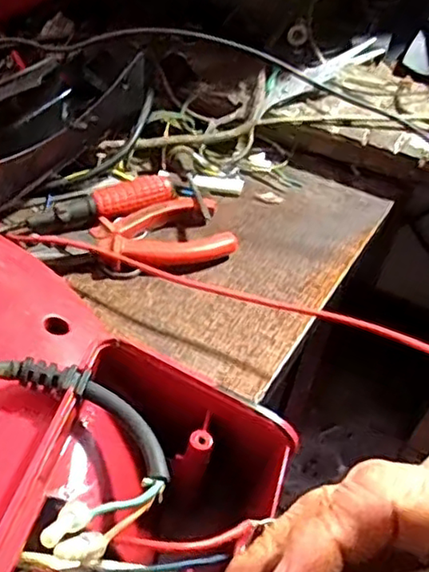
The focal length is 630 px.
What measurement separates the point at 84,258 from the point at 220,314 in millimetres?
90

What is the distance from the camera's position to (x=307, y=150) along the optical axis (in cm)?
48.5

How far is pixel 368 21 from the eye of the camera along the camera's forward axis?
0.59m

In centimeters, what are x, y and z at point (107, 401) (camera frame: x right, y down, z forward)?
(-4.2, 4.5, 23.6)

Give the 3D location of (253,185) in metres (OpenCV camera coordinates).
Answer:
(0.025, -0.072, 0.465)

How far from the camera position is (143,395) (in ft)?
0.87

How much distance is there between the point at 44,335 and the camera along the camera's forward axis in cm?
26.7

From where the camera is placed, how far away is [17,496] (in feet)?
0.66

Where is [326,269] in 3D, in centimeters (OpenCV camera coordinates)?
(6.8, -1.0, 41.6)

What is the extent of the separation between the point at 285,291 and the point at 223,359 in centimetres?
6.8

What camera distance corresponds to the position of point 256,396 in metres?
0.34

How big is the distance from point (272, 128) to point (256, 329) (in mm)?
180

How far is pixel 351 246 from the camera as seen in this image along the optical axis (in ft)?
1.42

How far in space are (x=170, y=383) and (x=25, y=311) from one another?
0.08 metres

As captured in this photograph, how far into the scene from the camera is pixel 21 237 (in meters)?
0.39

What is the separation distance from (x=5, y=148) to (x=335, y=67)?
252mm

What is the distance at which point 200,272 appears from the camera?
1.306 ft
